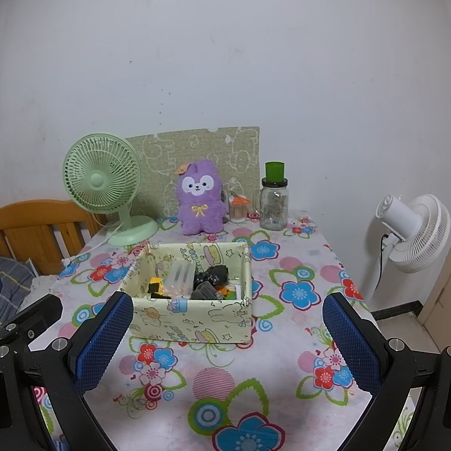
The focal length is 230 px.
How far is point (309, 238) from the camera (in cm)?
60.8
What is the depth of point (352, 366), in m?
0.07
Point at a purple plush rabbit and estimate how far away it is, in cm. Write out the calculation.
Location: (202, 210)
Edge pixels: (178, 199), (220, 195)
Span in pixels = √((220 - 178)² + (199 - 195)²) = 42 px
True span ≈ 12.3 cm
Distance from the camera = focal length · true span / span in pixels = 230 · 12.3 / 42 = 67.4 cm
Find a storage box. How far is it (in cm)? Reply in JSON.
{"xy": [175, 320], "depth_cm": 30.4}
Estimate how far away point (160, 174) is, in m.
0.73
